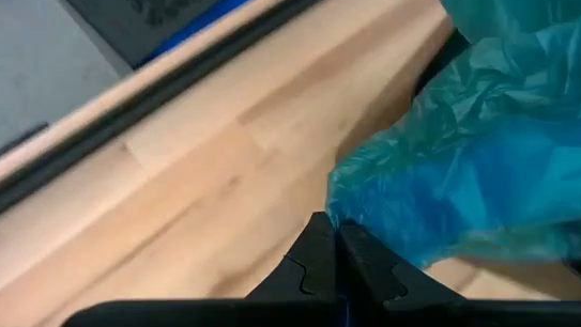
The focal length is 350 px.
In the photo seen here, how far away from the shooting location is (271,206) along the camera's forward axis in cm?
36.1

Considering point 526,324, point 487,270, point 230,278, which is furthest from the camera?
point 487,270

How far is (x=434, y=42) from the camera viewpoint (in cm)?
42.1

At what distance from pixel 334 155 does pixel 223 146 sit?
0.391ft

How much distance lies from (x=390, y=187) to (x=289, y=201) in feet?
0.837

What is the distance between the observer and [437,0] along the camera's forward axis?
0.430 m

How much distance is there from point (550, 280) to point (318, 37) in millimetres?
402

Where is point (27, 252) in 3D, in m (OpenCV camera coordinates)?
(-0.238, 0.081, 0.320)

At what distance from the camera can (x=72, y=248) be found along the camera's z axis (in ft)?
1.071

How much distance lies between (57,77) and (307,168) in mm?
435

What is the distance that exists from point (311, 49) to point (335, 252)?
348 mm

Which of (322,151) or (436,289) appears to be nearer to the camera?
(436,289)

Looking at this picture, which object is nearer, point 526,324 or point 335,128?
point 526,324

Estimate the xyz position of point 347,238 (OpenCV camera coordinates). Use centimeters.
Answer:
(1.4, 1.9, 8.5)

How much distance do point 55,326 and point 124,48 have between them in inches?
15.96

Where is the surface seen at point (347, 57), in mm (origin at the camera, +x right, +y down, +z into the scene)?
(65, -122, 399)

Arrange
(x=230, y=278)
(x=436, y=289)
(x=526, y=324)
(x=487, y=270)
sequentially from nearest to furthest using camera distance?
(x=526, y=324)
(x=436, y=289)
(x=230, y=278)
(x=487, y=270)

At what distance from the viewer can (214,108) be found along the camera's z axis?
36.6 cm

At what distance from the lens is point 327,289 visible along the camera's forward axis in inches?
2.41

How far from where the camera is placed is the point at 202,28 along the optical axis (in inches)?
22.96

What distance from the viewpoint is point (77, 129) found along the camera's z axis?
1.087 feet

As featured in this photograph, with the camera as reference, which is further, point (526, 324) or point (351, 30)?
point (351, 30)

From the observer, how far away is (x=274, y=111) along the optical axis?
37.6 cm
